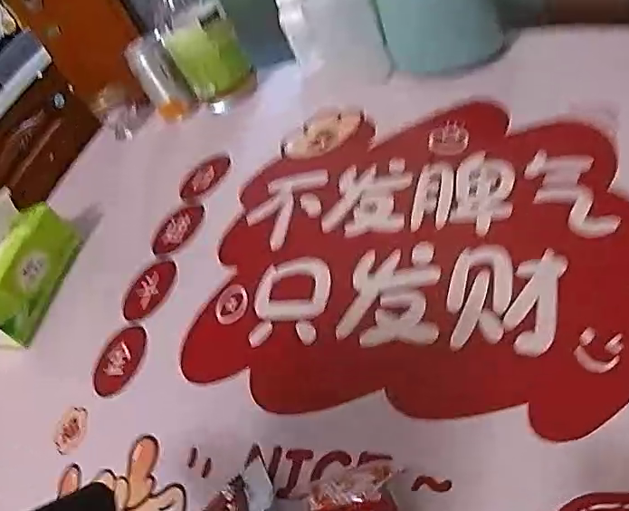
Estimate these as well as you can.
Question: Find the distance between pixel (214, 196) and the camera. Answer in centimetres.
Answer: 49.5 cm

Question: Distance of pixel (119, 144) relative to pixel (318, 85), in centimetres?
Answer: 27.8 cm

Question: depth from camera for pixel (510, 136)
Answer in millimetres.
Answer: 399 mm

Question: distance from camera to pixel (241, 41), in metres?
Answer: 0.626 m

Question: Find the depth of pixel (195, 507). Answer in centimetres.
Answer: 29.5 cm

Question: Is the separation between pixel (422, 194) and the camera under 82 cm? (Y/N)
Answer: Y

